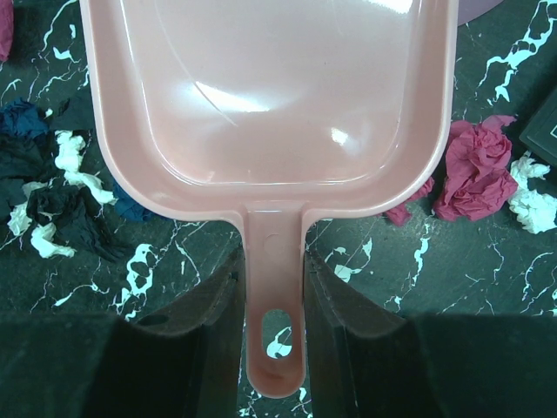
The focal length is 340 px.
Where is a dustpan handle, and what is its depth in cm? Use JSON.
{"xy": [273, 239], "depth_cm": 13.5}
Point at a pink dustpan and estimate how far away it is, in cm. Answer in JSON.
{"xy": [267, 117], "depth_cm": 15.0}
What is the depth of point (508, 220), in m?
0.25
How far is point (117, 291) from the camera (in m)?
0.28
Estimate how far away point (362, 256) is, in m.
0.26
